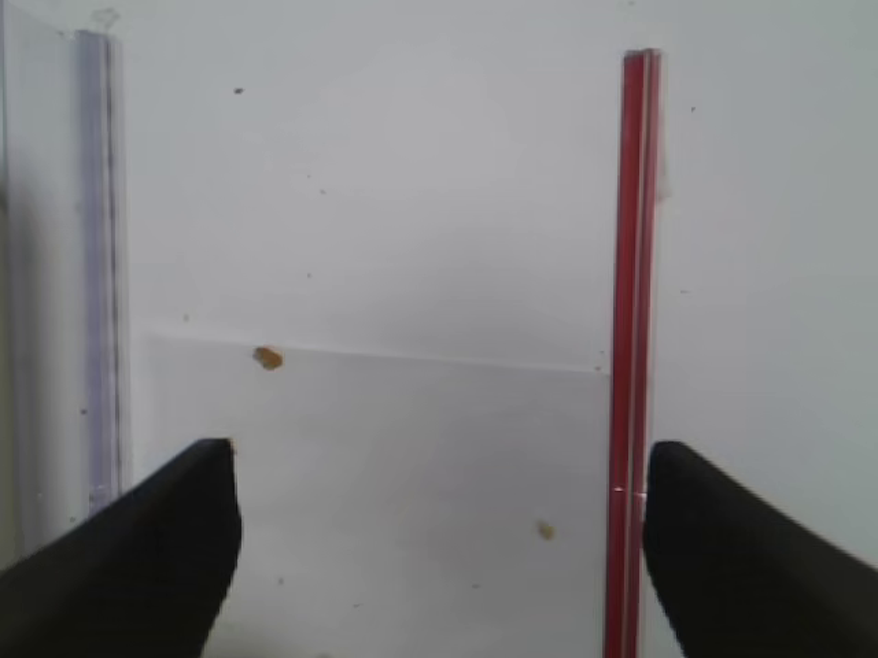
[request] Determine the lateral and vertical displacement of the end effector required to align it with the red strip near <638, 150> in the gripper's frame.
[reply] 5.9 cm right, 4.5 cm up
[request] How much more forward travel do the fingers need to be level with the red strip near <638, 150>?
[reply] about 10.4 cm
